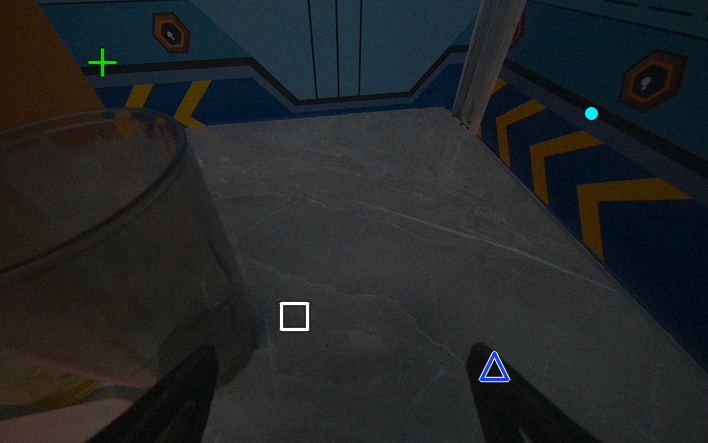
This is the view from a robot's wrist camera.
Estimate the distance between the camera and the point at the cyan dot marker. Around 0.27 m
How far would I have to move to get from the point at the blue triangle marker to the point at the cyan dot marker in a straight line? Around 0.32 m
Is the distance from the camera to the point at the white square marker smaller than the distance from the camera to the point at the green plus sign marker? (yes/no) Yes
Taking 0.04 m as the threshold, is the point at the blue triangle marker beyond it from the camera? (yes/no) Yes
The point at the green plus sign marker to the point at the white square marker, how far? Around 0.43 m
